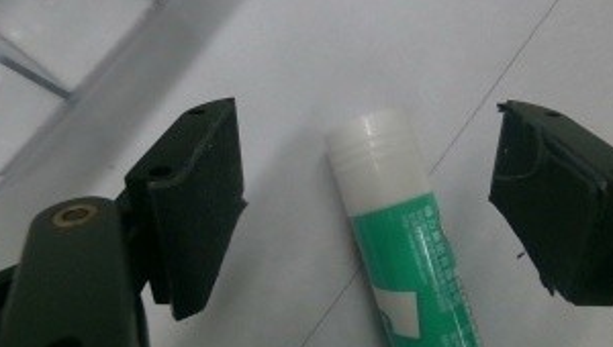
[request] Going by depth from the camera, is the point at (391,205) the nearer one relative to the point at (526,301)? (Y/N)
[reply] Y
[request] Now determine: the glue stick @ (421,286) or the point at (454,182), which is farther from the camera? Use a full sentence.
[reply] Of the glue stick @ (421,286) and the point at (454,182), the more remote from the camera is the point at (454,182).
[request] what's the real distance the point at (97,223) to the glue stick @ (421,286)
No need to be exact. Use a full sentence.
[reply] The estimated distance from the glue stick @ (421,286) to the point at (97,223) is 8 cm.
